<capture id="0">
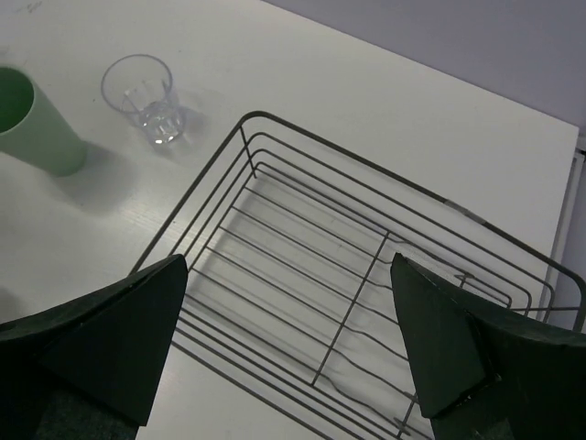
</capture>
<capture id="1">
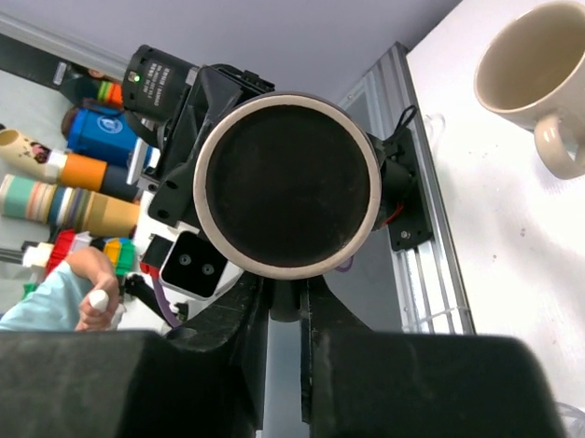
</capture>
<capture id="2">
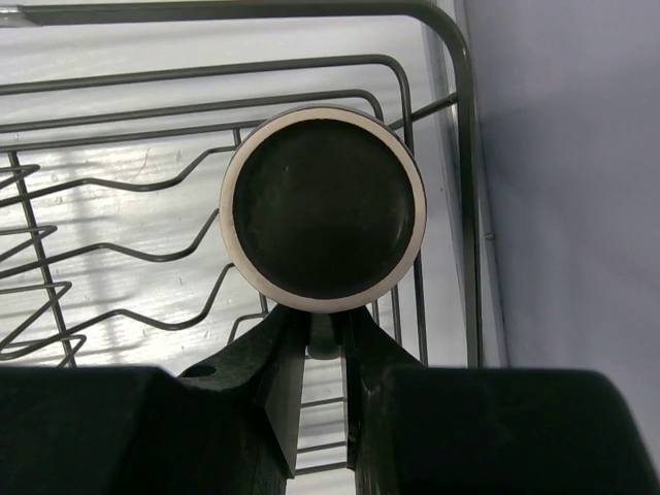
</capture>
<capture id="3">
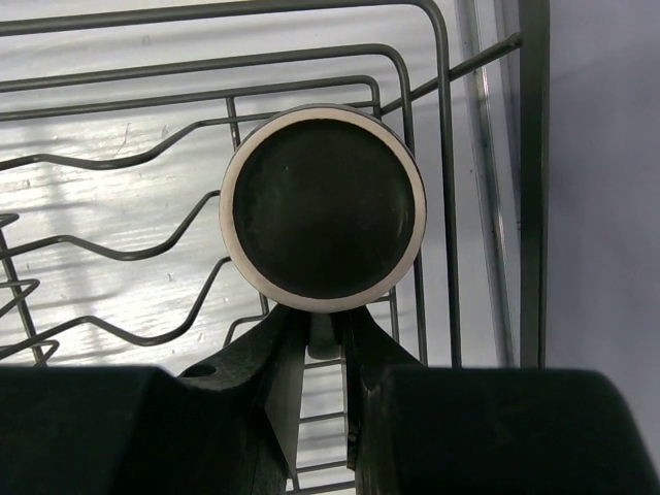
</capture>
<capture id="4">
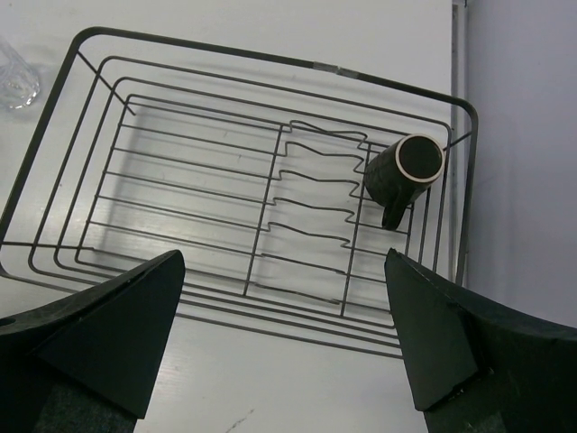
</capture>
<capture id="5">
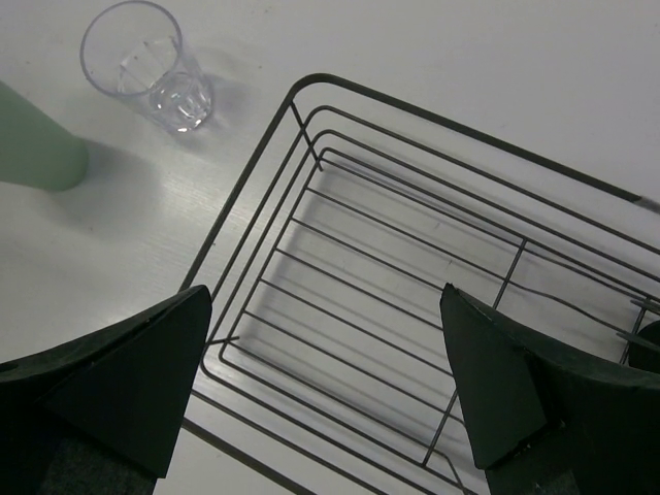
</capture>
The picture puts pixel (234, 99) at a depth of forty centimetres.
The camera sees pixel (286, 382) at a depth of thirty-six centimetres.
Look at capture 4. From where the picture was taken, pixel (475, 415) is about eight centimetres away.
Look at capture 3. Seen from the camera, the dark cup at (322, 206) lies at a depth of ten centimetres.
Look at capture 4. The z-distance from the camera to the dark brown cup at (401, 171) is thirty-four centimetres.
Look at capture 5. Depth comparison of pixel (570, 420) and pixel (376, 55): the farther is pixel (376, 55).
